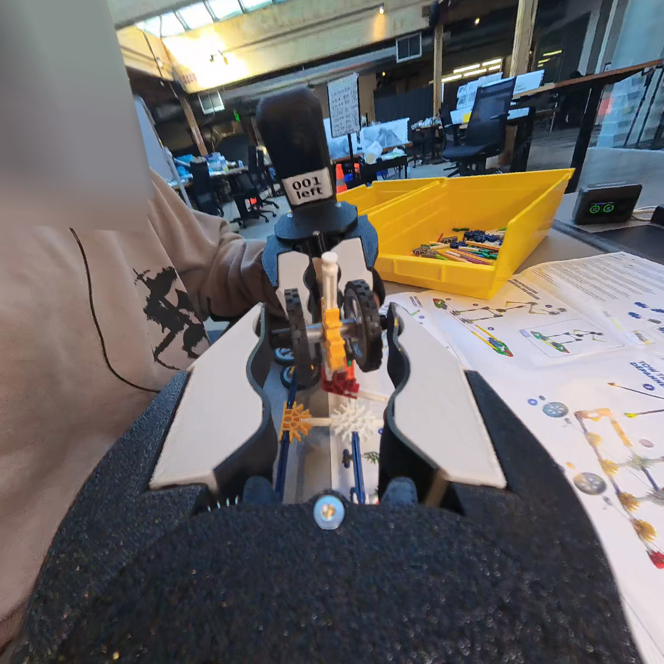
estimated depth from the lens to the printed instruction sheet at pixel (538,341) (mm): 285
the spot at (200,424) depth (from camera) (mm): 72
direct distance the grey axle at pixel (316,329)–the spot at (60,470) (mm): 204
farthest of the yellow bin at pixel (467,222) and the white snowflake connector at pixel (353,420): yellow bin
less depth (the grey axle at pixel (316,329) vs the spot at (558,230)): grey axle at pixel (316,329)
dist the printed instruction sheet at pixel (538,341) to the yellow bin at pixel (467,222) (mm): 386
